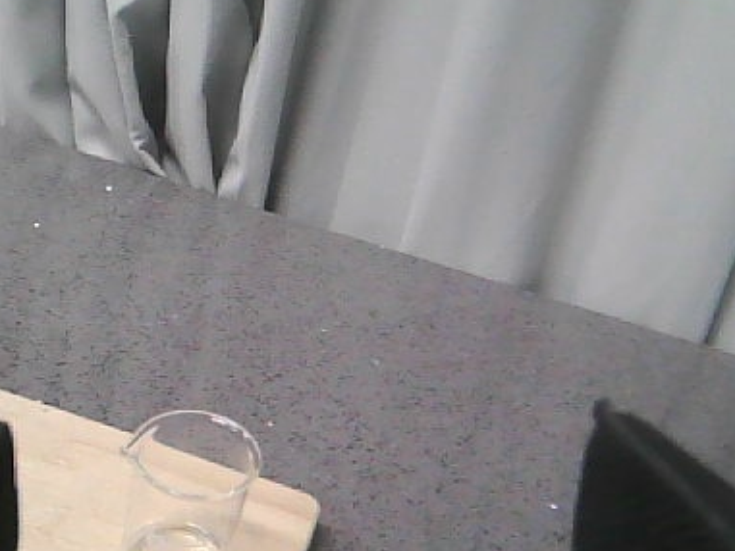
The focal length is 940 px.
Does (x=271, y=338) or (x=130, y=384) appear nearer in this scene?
(x=130, y=384)

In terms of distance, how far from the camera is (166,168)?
0.757 metres

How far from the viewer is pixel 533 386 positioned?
0.607 m

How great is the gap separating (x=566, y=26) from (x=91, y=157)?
0.383 meters

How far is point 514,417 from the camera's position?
0.573m

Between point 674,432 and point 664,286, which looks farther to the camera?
point 664,286

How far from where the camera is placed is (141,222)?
67.6 centimetres

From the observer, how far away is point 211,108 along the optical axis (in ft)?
2.368

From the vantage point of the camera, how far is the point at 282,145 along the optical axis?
0.745 m

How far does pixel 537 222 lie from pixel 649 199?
0.263ft

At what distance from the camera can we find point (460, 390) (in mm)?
585

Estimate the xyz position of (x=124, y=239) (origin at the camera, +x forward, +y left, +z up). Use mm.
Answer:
(650, 169, 25)

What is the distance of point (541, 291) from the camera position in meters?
0.743

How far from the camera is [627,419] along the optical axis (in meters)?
0.117

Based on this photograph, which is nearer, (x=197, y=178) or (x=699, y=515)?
(x=699, y=515)

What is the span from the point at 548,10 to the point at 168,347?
0.339 m

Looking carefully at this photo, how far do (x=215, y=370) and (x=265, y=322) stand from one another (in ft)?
0.220

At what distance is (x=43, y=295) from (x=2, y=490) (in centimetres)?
48.6

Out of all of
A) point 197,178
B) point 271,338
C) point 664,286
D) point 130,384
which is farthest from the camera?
point 197,178

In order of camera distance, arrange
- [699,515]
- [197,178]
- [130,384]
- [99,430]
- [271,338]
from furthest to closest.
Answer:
[197,178] > [271,338] > [130,384] > [99,430] > [699,515]

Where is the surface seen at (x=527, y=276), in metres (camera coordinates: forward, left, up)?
(0.735, -0.122, 0.000)

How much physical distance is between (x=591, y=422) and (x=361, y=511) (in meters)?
0.184

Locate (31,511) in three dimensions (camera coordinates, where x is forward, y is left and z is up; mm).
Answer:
(390, 139, -97)
